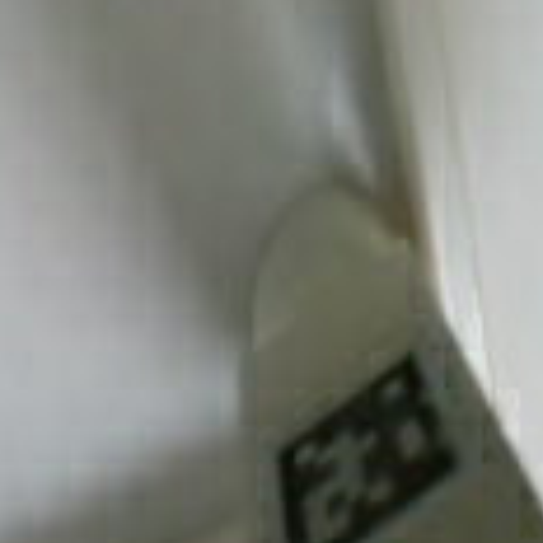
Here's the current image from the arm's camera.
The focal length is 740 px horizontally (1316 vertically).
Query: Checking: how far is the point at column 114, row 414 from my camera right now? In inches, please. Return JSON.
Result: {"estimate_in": 6.1}
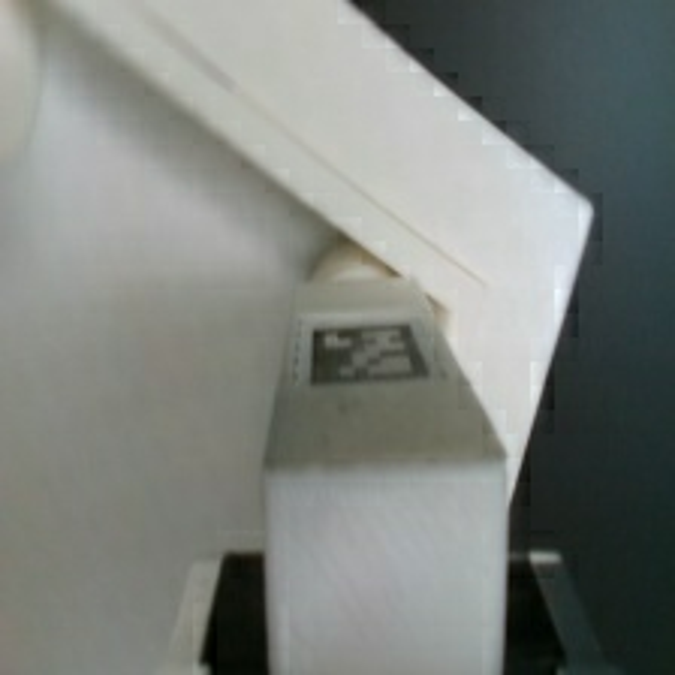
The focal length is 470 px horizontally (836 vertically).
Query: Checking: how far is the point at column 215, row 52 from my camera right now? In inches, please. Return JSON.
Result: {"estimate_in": 4.3}
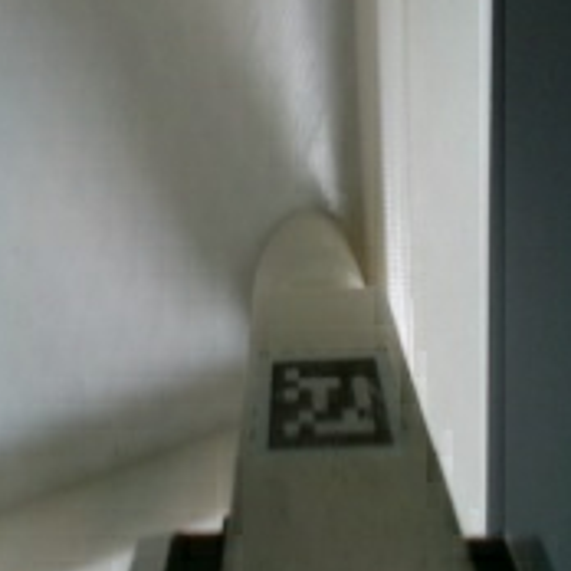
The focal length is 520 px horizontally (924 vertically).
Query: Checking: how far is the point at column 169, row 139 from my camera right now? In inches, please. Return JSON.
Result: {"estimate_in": 5.5}
